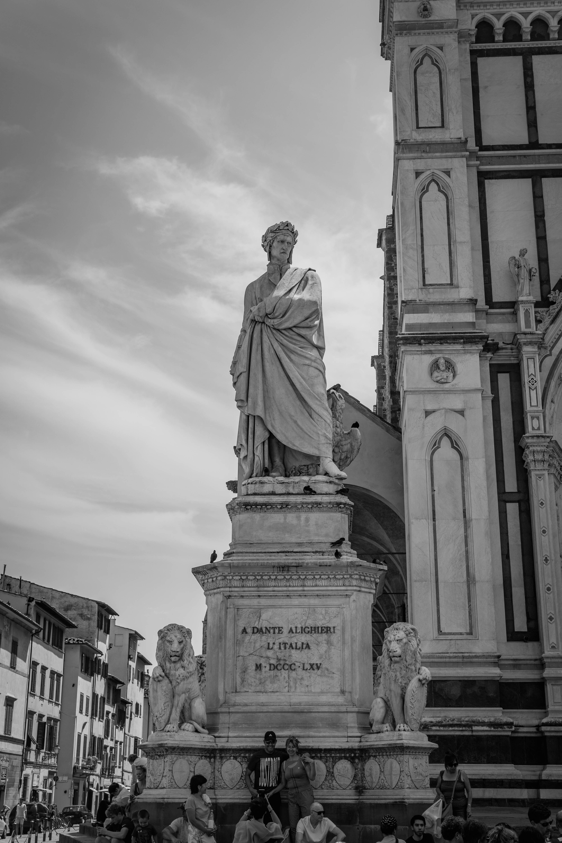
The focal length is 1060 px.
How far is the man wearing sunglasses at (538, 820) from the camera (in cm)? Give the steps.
Edges: (527, 811), (551, 835)
Physical size ≈ 21.8 cm
Apparent size = √((551 − 527)² + (835 − 811)²) = 34 px
Distance from the camera = focal length × physical size / apparent size = 1060 × 21.8 / 34 = 679.6 cm
